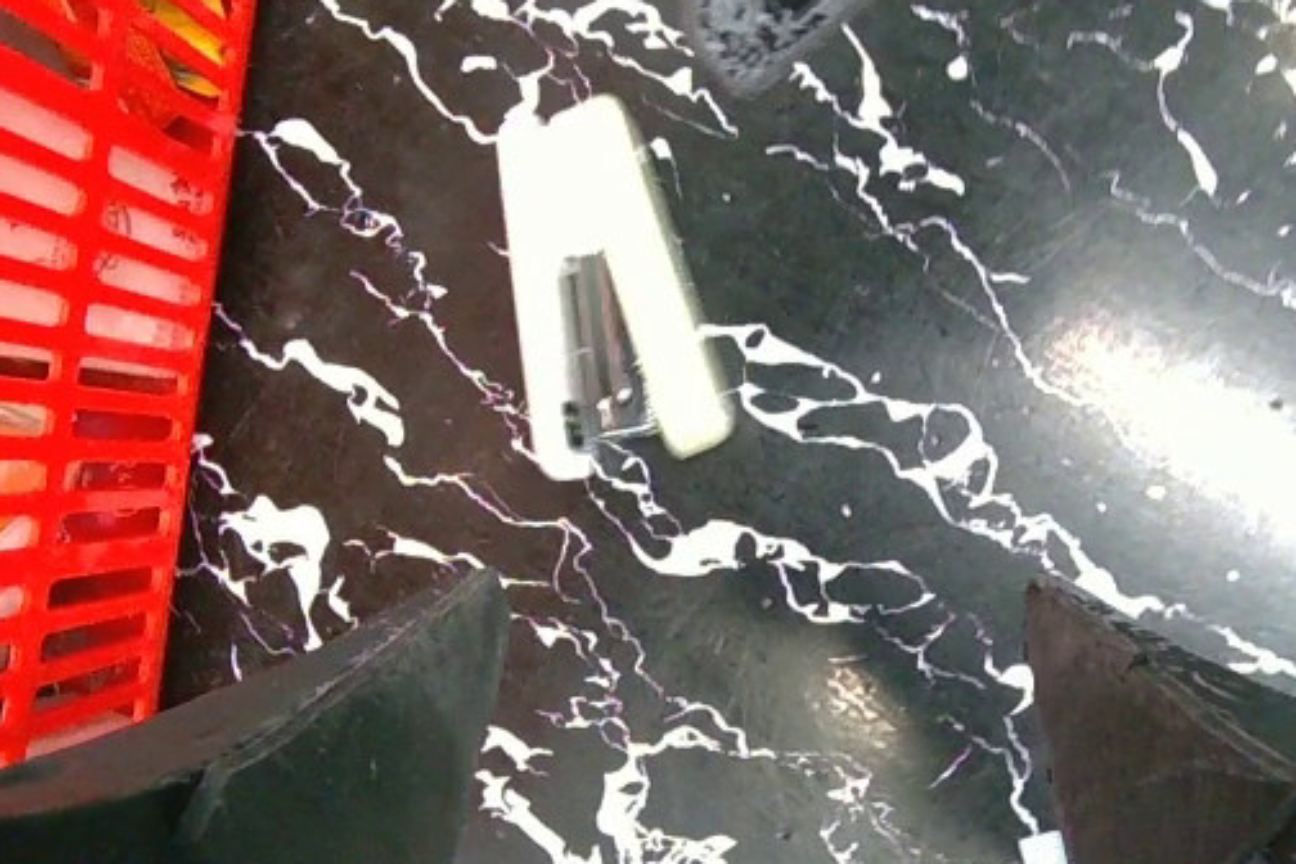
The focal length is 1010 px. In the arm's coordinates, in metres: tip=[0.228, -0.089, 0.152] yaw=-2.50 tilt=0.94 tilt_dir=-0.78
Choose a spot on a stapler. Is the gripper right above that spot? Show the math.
Stapler: at (621, 363)
Where the gripper would land: (860, 566)
Gap right in the image ≈ -0.065 m
Gap up in the image ≈ 0.056 m
Image right, in the arm's axes = (cos(yaw), sin(yaw)) = (cos(-2.50), sin(-2.50)) = (-0.801, -0.598)
Image up, in the arm's axes = (-sin(yaw), cos(yaw)) = (0.598, -0.801)
Move = gap right × image right + gap up × image up = -0.065 × (-0.801, -0.598) + 0.056 × (0.598, -0.801) = (0.086, -0.006) m
New position = tip + move = (0.228, -0.089) + (0.086, -0.006) = (0.314, -0.095) m
Distance to move = √(0.086² + (-0.006)²) = 0.086 m
Lined up (within 0.02 m)? 0.086 ≥ 0.02, so no
